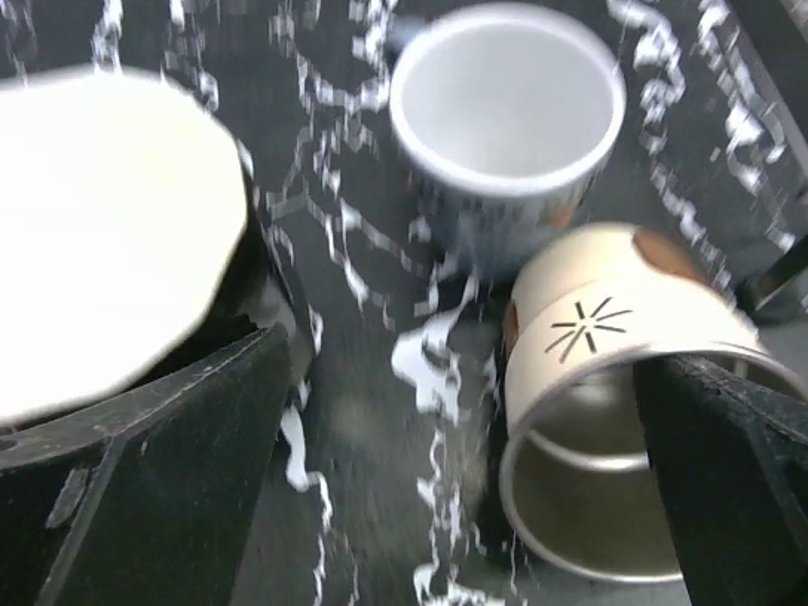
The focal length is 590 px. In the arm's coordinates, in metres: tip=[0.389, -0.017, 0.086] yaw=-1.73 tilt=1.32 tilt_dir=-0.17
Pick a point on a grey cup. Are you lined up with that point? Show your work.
Grey cup: at (504, 122)
Going straight down, the gripper lands at: (452, 412)
Offset right in the image ≈ 0.014 m
Offset up in the image ≈ 0.073 m
Image right, in the arm's axes = (cos(yaw), sin(yaw)) = (cos(-1.73), sin(-1.73)) = (-0.159, -0.987)
Image up, in the arm's axes = (-sin(yaw), cos(yaw)) = (0.987, -0.159)
Move = offset right · image right + offset up · image up = 0.014 · (-0.159, -0.987) + 0.073 · (0.987, -0.159) = (0.070, -0.025) m
New position = tip + move = (0.389, -0.017) + (0.070, -0.025) = (0.459, -0.042) m
Length of the move = √(0.070² + (-0.025)²) = 0.074 m
Lined up (within 0.02 m)? 0.074 ≥ 0.02, so no
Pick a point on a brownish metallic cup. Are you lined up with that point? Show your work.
Brownish metallic cup: at (623, 403)
Going straight down, the gripper lands at: (452, 412)
Offset right in the image ≈ 0.058 m
Offset up in the image ≈ -0.001 m
Image right, in the arm's axes = (cos(yaw), sin(yaw)) = (cos(-1.73), sin(-1.73)) = (-0.159, -0.987)
Image up, in the arm's axes = (-sin(yaw), cos(yaw)) = (0.987, -0.159)
Move = offset right · image right + offset up · image up = 0.058 · (-0.159, -0.987) + (-0.001) · (0.987, -0.159) = (-0.010, -0.057) m
New position = tip + move = (0.389, -0.017) + (-0.010, -0.057) = (0.379, -0.074) m
Length of the move = √((-0.010)² + (-0.057)²) = 0.058 m
Lined up (within 0.02 m)? 0.058 ≥ 0.02, so no
